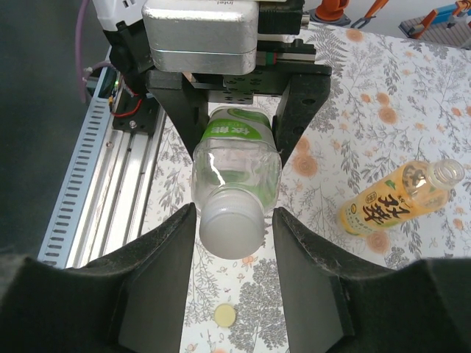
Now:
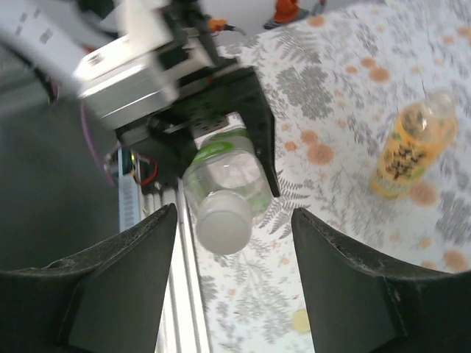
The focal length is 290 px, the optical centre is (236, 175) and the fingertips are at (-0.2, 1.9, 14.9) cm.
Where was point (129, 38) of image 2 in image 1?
out of view
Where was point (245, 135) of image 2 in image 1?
[269, 127]
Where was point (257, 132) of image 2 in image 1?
[289, 132]
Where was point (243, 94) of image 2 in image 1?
[306, 92]
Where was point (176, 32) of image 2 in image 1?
out of view
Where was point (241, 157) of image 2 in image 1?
[269, 156]
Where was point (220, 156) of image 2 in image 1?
[246, 143]
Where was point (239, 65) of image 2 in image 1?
[314, 57]
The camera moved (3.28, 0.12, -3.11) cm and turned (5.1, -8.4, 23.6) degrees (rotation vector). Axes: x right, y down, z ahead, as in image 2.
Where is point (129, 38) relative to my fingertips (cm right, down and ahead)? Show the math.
In image 1: out of view, so can't triangulate
Depth by eye ≈ 13.3 cm
Right of the camera = (x − centre x) × depth / focal length = (129 − 236) × 13.3 / 290 = -4.9 cm
Down from the camera = (y − centre y) × depth / focal length = (38 − 175) × 13.3 / 290 = -6.3 cm
From the fingertips = (right, down, depth) − fingertips = (-4.9, -6.3, 13.3) − (-0.2, 1.9, 14.9) = (-4.7, -8.2, -1.6) cm
If I closed now, would that point be between the fingertips? no
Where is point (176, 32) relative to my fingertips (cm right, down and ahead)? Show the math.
In image 1: out of view, so can't triangulate
Depth by eye ≈ 13.0 cm
Right of the camera = (x − centre x) × depth / focal length = (176 − 236) × 13.0 / 290 = -2.7 cm
Down from the camera = (y − centre y) × depth / focal length = (32 − 175) × 13.0 / 290 = -6.4 cm
From the fingertips = (right, down, depth) − fingertips = (-2.7, -6.4, 13.0) − (-0.2, 1.9, 14.9) = (-2.5, -8.3, -1.9) cm
If I closed now, would that point be between the fingertips? no
